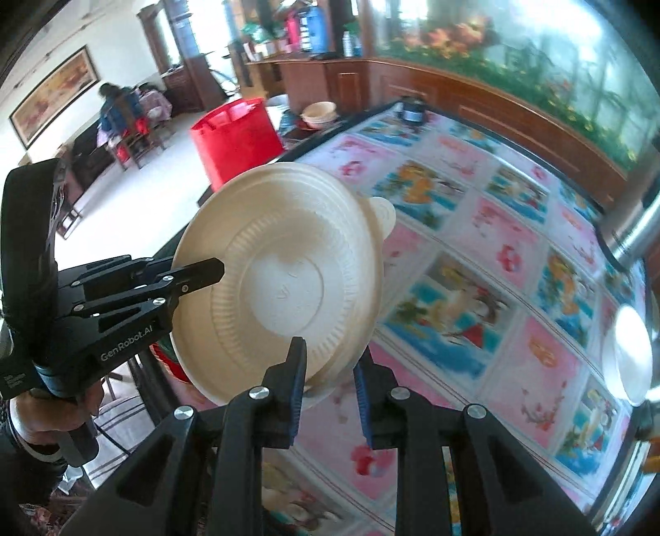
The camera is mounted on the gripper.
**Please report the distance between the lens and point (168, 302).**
125 millimetres.

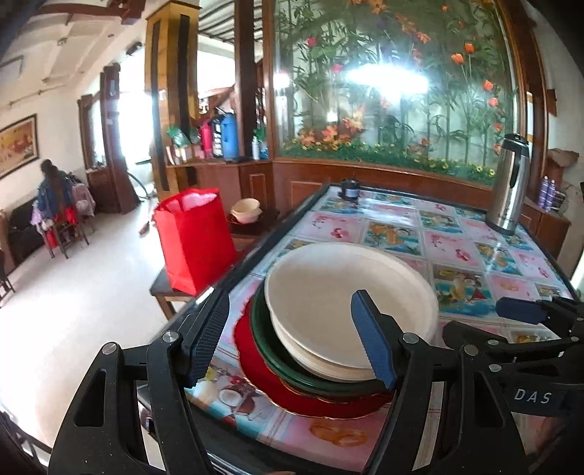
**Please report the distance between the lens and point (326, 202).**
650 millimetres.

